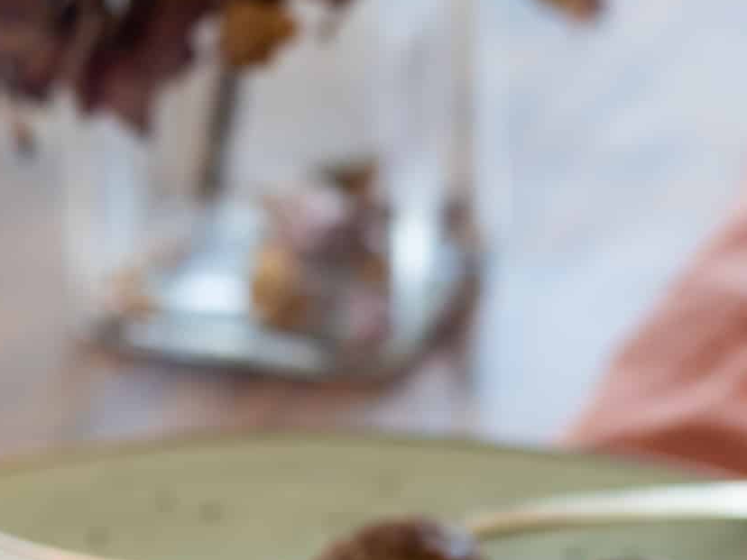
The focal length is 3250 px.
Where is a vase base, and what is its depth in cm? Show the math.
Location: (290, 298)
Endpoints: (87, 314), (474, 289)
Apparent size = sqrt((474 - 87)**2 + (314 - 289)**2) = 388 px
True size ~ 7.8 cm
Depth = focal length * true size / apparent size = 3250 * 7.8 / 388 = 65.3 cm
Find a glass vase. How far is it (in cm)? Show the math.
Location: (294, 191)
Endpoints: (99, 340), (469, 51)
Apparent size = sqrt((469 - 99)**2 + (340 - 51)**2) = 469 px
True size ~ 9.3 cm
Depth = focal length * true size / apparent size = 3250 * 9.3 / 469 = 64.4 cm
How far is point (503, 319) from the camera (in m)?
0.679
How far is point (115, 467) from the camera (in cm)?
57.5
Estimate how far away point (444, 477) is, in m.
0.572
